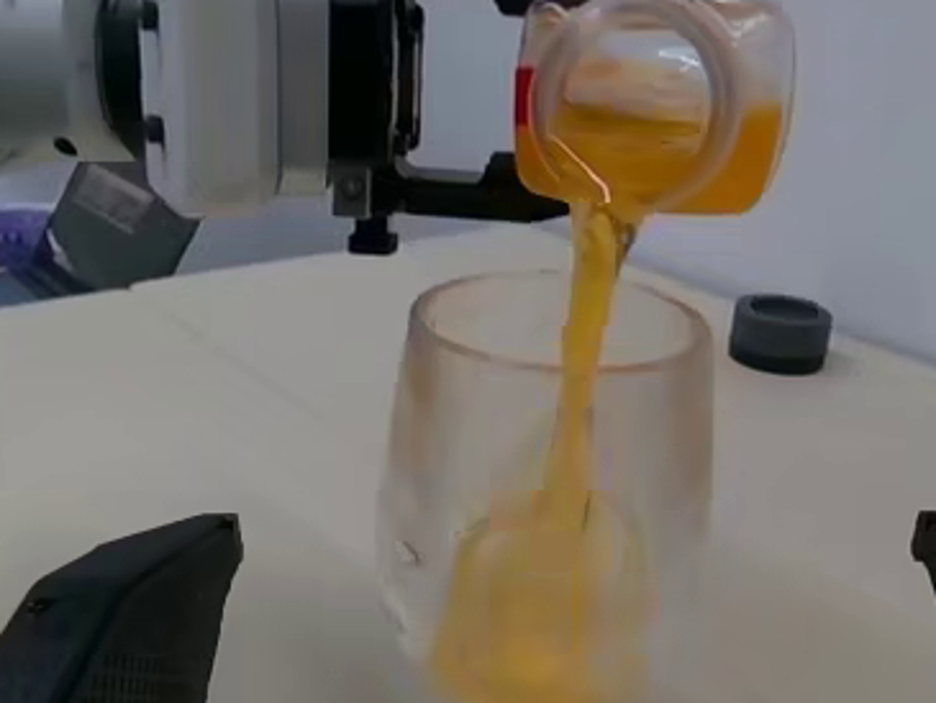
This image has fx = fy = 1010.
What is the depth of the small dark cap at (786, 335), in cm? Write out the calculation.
True span ~ 6.2 cm
Edge pixels: (733, 328), (829, 341)
Span in the image = sqrt((829 - 733)**2 + (341 - 328)**2) = 97 px
Distance from the camera = focal length * true span / span in the image = 1010 * 6.2 / 97 = 64.6 cm
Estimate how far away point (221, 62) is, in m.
0.21
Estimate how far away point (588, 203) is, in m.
0.20
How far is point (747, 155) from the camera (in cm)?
20.4
